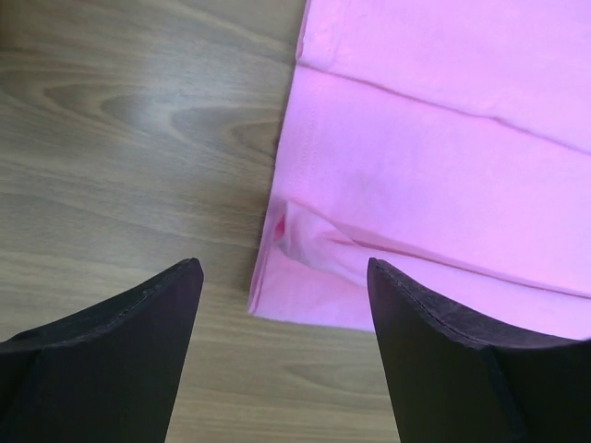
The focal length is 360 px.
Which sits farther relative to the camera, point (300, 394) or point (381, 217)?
point (300, 394)

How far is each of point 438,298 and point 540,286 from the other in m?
0.207

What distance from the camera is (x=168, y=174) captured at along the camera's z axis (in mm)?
202

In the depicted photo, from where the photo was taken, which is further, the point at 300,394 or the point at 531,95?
the point at 300,394

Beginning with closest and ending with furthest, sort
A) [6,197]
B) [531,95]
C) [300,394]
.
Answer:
[6,197]
[531,95]
[300,394]

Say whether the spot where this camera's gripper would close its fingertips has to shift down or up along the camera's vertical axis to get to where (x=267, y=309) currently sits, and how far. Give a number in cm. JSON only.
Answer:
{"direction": "down", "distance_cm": 3.7}

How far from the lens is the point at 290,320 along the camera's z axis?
236 mm

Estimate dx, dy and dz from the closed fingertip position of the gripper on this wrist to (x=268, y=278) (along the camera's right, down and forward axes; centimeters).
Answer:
(-1.3, 1.6, 7.7)

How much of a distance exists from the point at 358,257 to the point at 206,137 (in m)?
0.117

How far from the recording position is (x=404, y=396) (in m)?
0.103

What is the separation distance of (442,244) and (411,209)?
3.3cm

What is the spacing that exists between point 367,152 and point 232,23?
0.332 feet

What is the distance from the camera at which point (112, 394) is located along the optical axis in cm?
8.0

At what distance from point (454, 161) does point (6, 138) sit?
0.251m

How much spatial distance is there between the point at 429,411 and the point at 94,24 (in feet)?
0.714

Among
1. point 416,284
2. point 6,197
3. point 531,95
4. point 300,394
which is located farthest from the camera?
point 300,394

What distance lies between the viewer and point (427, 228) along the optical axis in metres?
0.230

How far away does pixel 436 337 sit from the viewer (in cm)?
7.9

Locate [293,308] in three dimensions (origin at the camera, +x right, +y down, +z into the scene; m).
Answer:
(-0.003, 0.053, 0.234)

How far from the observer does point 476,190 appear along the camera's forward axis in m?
0.228

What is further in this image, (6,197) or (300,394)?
(300,394)

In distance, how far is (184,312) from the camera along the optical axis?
12.9 cm

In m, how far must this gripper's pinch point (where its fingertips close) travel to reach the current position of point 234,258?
0.078

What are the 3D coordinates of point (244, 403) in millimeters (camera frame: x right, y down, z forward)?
(-37, 122, 248)

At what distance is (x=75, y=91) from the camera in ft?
0.607

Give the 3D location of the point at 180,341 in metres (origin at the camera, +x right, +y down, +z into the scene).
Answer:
(-0.041, 0.040, 0.126)

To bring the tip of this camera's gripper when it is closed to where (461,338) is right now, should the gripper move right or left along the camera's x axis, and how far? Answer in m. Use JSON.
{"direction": "right", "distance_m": 0.038}
